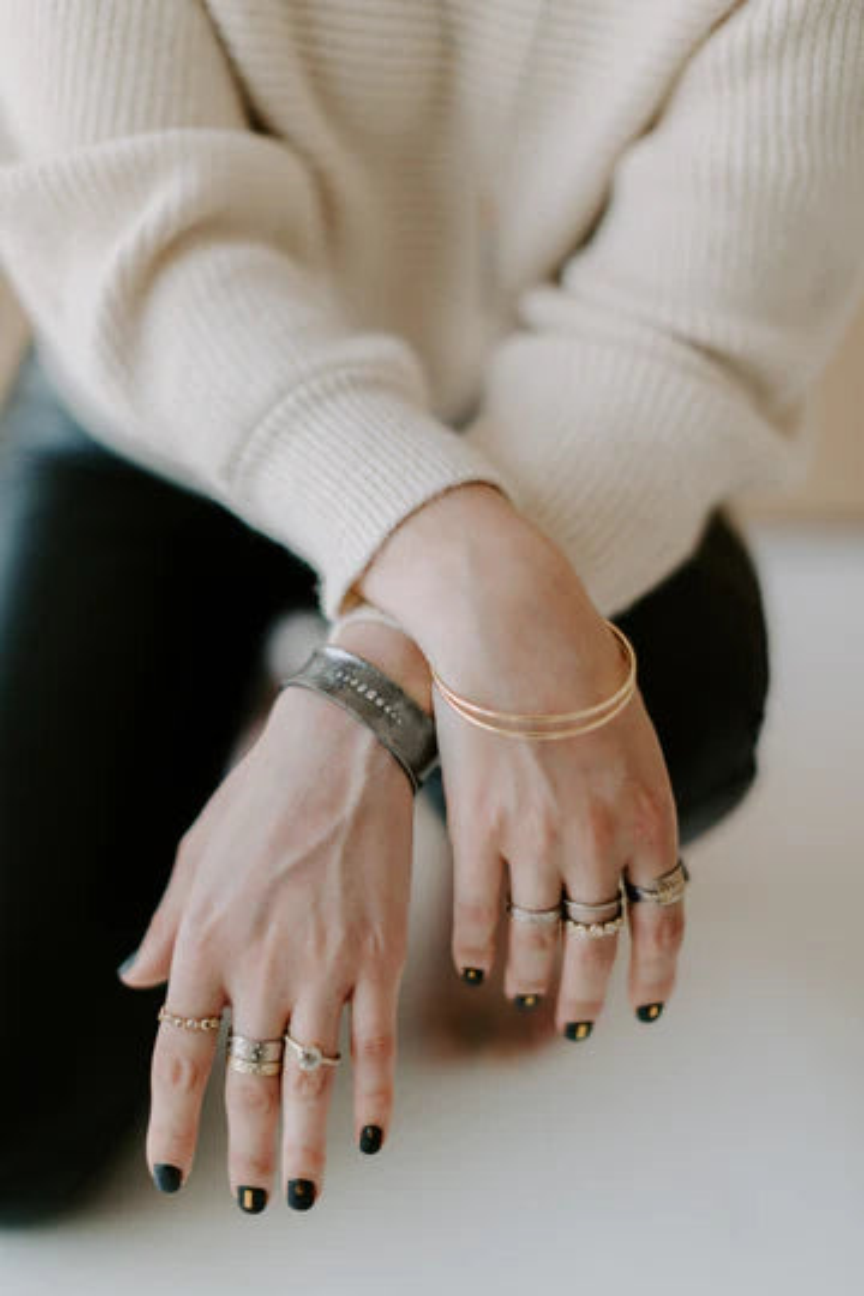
**What would the thin gold bangle at (541, 716) measure tip to tip?**
~0.062 meters

**What length does the silver cuff bracelet have?**
~0.057 meters

